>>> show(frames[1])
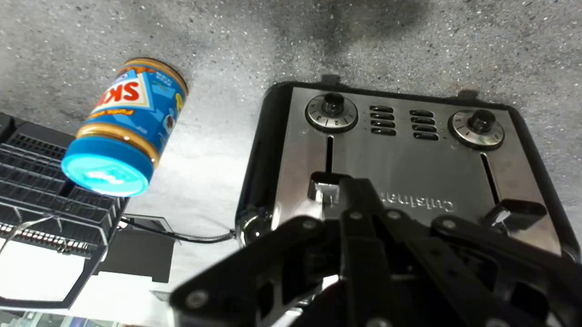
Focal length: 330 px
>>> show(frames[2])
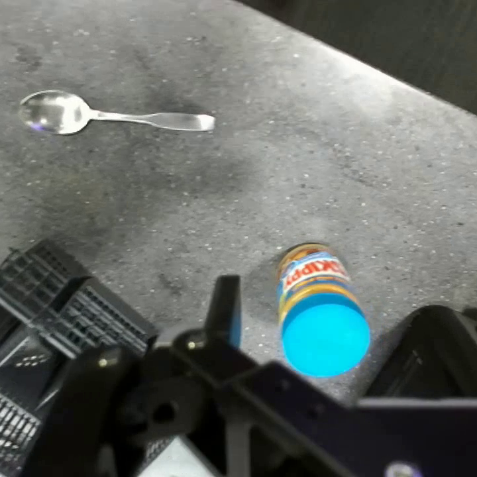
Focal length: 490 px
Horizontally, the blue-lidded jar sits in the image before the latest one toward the left.
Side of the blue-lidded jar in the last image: right.
